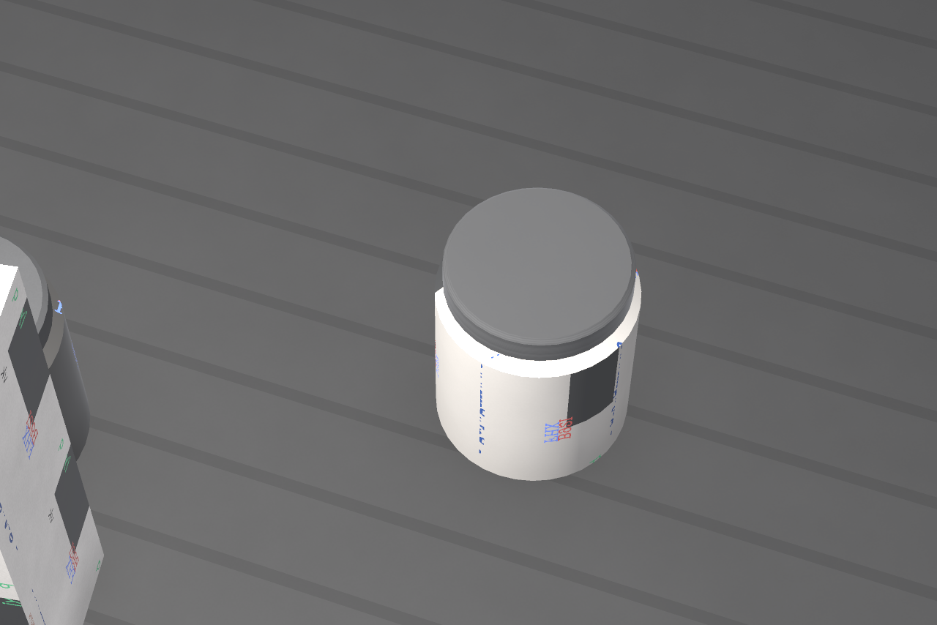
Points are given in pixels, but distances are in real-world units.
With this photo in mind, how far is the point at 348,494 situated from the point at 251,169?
182 millimetres

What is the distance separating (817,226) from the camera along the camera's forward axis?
0.969m

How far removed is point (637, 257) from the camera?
958mm

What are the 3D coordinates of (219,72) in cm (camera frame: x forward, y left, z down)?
(101.9, 12.1, -11.7)

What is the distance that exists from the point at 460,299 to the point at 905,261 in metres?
0.250

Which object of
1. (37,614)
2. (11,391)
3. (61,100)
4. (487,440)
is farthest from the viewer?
(61,100)

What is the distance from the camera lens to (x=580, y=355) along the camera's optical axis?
2.686ft

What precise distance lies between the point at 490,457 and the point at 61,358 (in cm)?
18.2

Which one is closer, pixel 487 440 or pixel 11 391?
pixel 11 391

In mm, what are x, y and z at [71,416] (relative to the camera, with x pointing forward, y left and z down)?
(868, 165, 43)

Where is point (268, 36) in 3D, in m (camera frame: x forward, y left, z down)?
(1.033, 0.099, -0.137)

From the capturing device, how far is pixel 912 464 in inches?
35.33

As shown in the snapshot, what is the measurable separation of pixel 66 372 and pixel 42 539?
96mm

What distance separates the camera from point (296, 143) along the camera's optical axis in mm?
995

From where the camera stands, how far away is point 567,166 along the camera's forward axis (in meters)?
0.988

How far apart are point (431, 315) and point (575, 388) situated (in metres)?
0.129

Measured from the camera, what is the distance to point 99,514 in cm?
88.2

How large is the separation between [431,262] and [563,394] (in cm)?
14.8

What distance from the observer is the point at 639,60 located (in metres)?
1.025

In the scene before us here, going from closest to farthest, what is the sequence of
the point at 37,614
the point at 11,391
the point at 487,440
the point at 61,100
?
the point at 11,391 → the point at 37,614 → the point at 487,440 → the point at 61,100

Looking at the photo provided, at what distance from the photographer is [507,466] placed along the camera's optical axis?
2.882 feet

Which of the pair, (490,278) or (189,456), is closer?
(490,278)

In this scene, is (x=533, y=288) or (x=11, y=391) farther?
(x=533, y=288)
